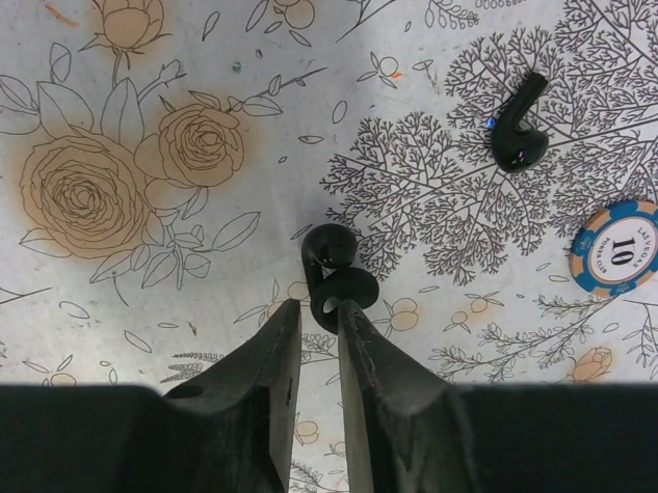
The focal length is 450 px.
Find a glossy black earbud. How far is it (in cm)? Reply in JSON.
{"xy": [517, 144], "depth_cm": 14.1}
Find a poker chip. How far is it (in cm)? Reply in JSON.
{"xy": [621, 246], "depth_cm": 17.1}
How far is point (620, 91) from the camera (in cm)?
14.8
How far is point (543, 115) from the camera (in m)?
0.149
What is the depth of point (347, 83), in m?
0.138
